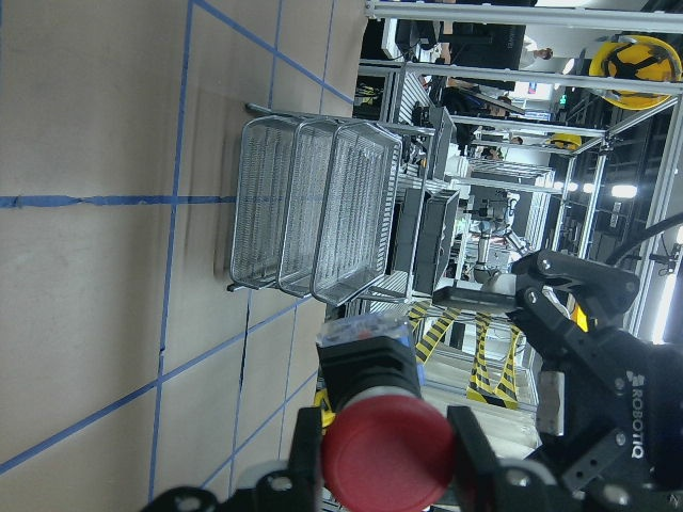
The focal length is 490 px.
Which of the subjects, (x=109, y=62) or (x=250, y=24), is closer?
(x=109, y=62)

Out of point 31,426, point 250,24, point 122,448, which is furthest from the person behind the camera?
point 250,24

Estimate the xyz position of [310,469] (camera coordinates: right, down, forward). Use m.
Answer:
(-0.009, 0.052, 0.119)

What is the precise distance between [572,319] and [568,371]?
25mm

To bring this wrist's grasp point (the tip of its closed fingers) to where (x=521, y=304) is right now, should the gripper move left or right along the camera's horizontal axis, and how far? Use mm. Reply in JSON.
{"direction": "right", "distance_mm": 72}

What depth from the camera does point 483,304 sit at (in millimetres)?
242

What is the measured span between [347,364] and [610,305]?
0.15m

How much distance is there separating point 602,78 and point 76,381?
1.37m

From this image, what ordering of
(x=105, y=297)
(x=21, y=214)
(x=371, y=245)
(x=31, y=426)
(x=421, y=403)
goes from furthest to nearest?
(x=371, y=245)
(x=105, y=297)
(x=31, y=426)
(x=21, y=214)
(x=421, y=403)

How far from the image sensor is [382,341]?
0.18 meters

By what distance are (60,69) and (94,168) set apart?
0.310 ft

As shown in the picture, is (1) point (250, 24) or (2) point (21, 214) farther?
(1) point (250, 24)

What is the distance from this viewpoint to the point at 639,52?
1.28m

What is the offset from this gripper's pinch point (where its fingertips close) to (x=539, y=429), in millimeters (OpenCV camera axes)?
(84, 28, 83)

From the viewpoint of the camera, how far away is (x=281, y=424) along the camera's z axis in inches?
45.57

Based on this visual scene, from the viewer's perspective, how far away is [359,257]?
0.89 meters

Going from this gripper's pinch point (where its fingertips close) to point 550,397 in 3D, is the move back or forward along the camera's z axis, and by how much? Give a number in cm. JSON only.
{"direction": "forward", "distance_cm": 8.1}

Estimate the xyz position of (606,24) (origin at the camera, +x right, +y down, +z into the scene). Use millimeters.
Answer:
(478, -425, 902)

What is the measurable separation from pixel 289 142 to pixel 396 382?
2.116 ft

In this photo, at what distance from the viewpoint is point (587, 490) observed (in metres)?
0.11

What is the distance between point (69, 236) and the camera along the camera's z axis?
470 millimetres

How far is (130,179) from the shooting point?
0.54 m

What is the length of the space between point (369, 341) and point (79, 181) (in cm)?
40.4

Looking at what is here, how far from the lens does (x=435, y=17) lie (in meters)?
1.02

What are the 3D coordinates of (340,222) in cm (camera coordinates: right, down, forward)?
(-0.9, -5.4, 80.7)

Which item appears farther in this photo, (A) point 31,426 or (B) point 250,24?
(B) point 250,24

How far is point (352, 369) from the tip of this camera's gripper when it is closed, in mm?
24
